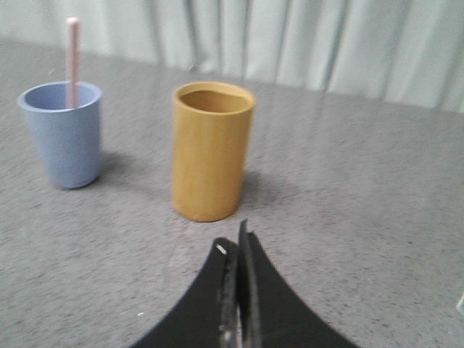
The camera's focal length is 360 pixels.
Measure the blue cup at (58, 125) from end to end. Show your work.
Real size: about 11.9 cm
Edge pixels: (58, 186), (59, 82)
Apparent size = sqrt((59 - 58)^2 + (186 - 82)^2) = 104 px
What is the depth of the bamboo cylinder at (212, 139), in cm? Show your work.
Real size: about 15.0 cm
Edge pixels: (211, 220), (214, 81)
Apparent size = sqrt((214 - 211)^2 + (220 - 81)^2) = 139 px
Depth = focal length * real size / apparent size = 360 * 15.0 / 139 = 38.8 cm
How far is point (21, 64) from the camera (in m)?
0.74
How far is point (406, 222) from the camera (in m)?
0.42
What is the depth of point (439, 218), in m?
0.43
